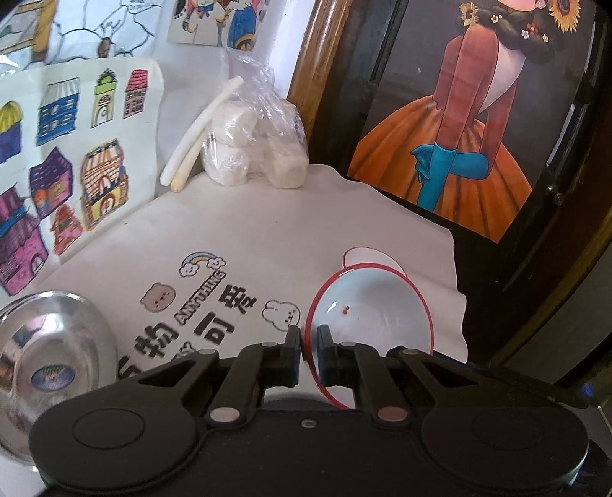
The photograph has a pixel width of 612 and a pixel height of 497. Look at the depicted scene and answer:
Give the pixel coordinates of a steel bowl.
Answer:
(54, 363)

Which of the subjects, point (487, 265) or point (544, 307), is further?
point (487, 265)

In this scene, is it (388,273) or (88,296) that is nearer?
(388,273)

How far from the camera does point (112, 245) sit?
0.967ft

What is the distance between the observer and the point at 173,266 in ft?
1.011

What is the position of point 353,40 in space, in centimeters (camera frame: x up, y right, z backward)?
(62.2, 12.4, -61.0)

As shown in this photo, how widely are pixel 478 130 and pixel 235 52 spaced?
0.699m

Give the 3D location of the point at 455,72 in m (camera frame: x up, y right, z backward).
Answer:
(0.543, 0.416, -0.597)

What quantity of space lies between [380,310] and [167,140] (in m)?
0.391

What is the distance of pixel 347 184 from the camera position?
609mm

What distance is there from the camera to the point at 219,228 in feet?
1.261

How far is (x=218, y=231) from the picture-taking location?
0.379 meters

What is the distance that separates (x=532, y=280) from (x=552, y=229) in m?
0.199

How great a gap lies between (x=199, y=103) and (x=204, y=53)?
3.45 inches

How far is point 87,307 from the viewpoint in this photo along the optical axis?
0.193 m

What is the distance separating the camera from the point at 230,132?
0.403 m

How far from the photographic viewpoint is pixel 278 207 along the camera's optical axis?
0.465m

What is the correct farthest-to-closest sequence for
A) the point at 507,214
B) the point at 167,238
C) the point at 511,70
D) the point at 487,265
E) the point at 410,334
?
the point at 487,265 → the point at 507,214 → the point at 511,70 → the point at 167,238 → the point at 410,334
